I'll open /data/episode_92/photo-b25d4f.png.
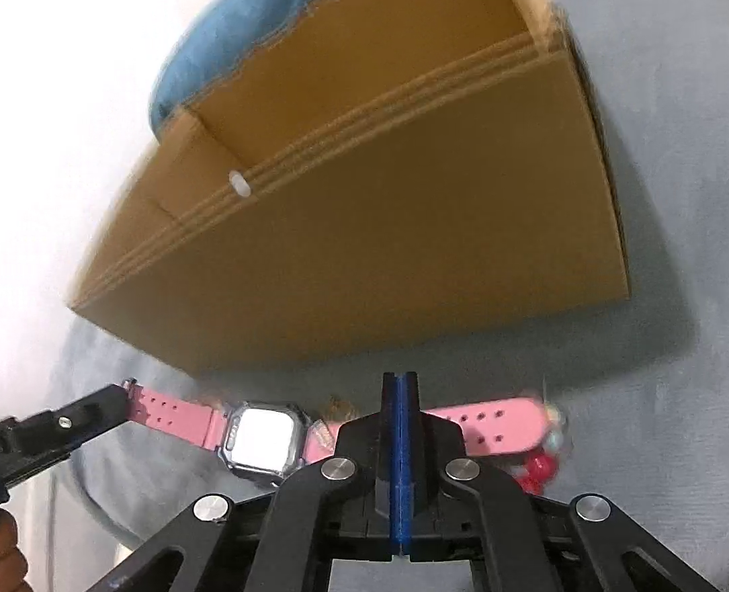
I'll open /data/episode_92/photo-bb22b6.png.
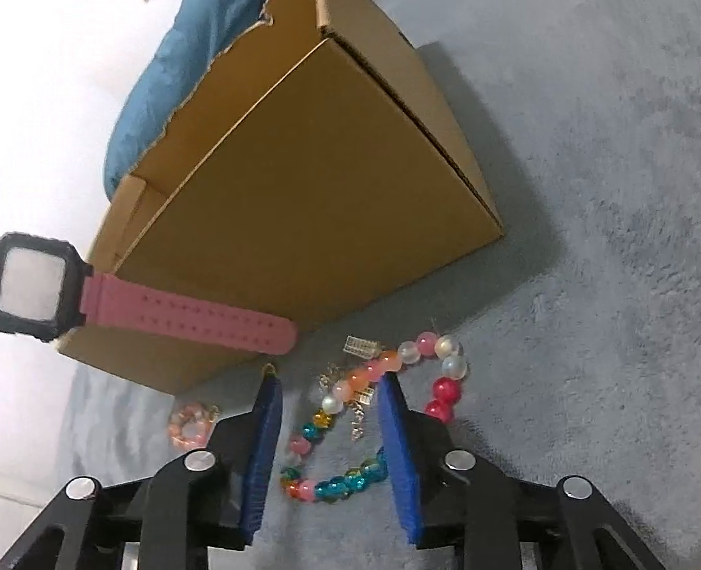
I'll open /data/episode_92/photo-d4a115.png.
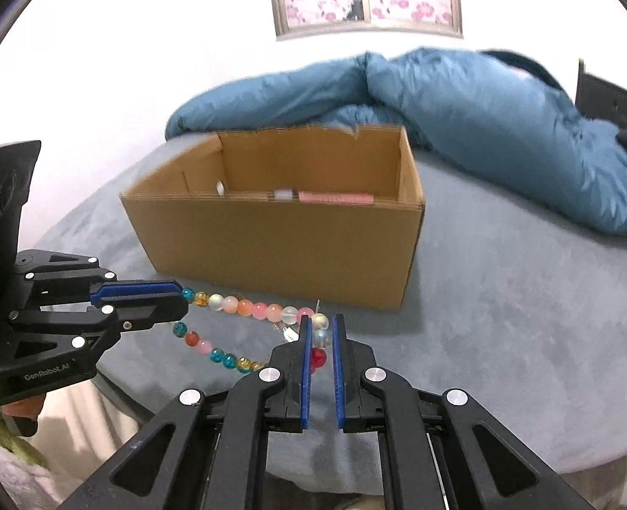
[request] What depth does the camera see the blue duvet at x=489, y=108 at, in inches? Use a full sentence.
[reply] From the lens, the blue duvet at x=489, y=108 is about 11.8 inches away.
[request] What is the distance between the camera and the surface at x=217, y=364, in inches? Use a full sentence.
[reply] Relative to the camera, the surface at x=217, y=364 sits at a depth of 7.7 inches.
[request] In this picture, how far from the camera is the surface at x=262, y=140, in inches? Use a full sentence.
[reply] Looking through the camera, the surface at x=262, y=140 is about 15.0 inches away.
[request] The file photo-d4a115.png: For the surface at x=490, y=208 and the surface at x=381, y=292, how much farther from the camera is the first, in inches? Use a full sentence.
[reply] The offset in depth of the surface at x=490, y=208 relative to the surface at x=381, y=292 is 5.0 inches.
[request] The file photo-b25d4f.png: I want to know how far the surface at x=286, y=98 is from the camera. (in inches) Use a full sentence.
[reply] The surface at x=286, y=98 lies at roughly 13.0 inches from the camera.
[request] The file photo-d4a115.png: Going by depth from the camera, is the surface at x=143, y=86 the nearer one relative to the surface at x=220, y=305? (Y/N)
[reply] N.
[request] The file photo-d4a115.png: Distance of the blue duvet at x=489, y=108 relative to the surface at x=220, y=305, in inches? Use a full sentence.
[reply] Taking depth into account, the surface at x=220, y=305 and the blue duvet at x=489, y=108 are 18.0 inches apart.
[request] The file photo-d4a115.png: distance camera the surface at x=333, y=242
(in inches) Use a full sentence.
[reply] The camera sees the surface at x=333, y=242 at a depth of 7.6 inches.
